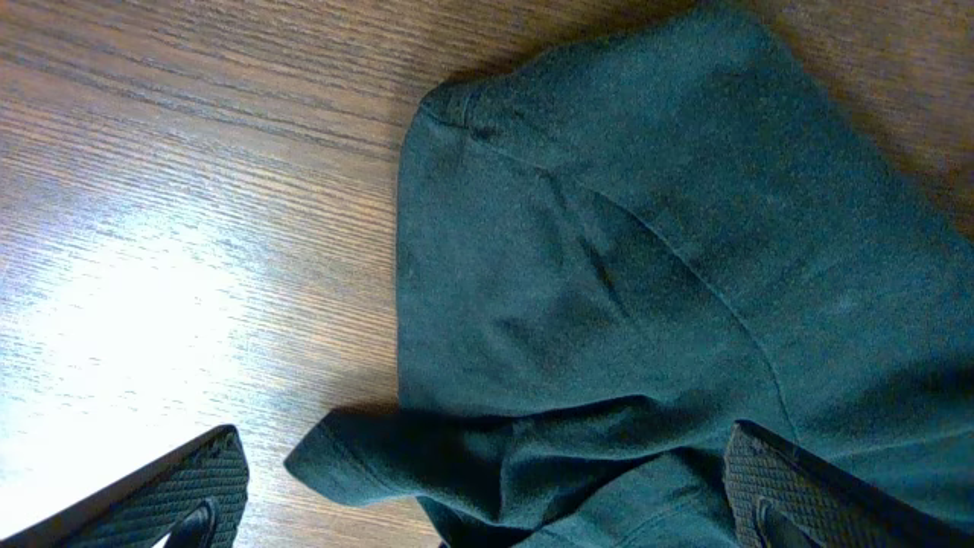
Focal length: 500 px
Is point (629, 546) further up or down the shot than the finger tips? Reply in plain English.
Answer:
In the shot, point (629, 546) appears further down.
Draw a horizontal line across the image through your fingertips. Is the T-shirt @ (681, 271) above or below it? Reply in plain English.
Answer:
The T-shirt @ (681, 271) appears above the fingertips in the image.
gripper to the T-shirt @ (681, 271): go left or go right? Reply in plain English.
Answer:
From the hand's current position, the T-shirt @ (681, 271) is to the right.
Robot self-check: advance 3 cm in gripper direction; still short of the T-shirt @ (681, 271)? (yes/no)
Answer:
Yes
